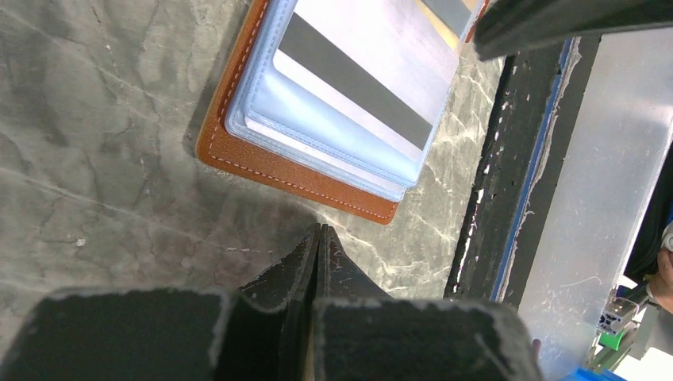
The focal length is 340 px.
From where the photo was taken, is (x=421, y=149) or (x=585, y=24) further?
(x=421, y=149)

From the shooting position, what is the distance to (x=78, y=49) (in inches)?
3.51

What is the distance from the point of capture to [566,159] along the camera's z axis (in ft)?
0.971

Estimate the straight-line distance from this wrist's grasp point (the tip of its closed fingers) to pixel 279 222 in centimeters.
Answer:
1.9

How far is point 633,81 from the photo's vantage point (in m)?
0.353

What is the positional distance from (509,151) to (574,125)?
0.323ft

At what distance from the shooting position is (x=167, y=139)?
0.108 metres

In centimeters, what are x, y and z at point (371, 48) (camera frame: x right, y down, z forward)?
(1.3, -5.4, 12.9)

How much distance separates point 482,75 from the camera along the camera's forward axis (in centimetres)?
19.7

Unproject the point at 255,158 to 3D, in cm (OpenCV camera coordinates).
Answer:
(-2.8, -1.2, 12.2)

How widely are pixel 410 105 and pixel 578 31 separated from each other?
0.201ft

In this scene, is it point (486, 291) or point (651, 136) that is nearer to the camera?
point (486, 291)

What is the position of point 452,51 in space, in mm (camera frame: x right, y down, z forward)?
(54, -64, 156)

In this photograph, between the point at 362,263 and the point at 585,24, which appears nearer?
the point at 585,24

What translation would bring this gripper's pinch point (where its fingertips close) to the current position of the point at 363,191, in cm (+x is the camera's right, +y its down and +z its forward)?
(1.9, -1.8, 0.5)

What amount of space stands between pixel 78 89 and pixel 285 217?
0.080 meters

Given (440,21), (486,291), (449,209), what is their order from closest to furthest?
(440,21) → (449,209) → (486,291)

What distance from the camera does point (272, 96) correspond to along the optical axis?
0.112 meters

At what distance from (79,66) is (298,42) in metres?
0.062

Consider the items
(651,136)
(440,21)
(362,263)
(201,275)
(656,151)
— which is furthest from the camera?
(656,151)

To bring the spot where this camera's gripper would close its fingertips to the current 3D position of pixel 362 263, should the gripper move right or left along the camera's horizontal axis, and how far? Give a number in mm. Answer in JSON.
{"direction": "right", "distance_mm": 20}

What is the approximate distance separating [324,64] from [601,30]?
88 mm

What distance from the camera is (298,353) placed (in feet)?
0.188

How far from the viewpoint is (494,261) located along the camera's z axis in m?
0.271

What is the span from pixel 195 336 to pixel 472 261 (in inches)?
9.73

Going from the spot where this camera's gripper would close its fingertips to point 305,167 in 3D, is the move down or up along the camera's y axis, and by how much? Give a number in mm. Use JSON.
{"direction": "up", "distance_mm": 27}

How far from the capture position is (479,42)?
0.364 feet
